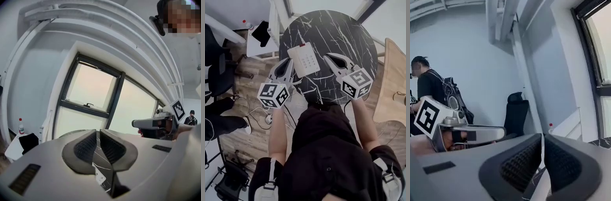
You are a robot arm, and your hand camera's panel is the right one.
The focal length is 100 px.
depth at the point at 512,117: 153.4 cm
distance from camera to the point at 606,81: 61.3 cm
distance from camera to the point at 538,44: 105.2 cm
direct distance the point at 556,140–the point at 532,24: 145.3 cm
the point at 533,102 depth estimate: 133.1 cm
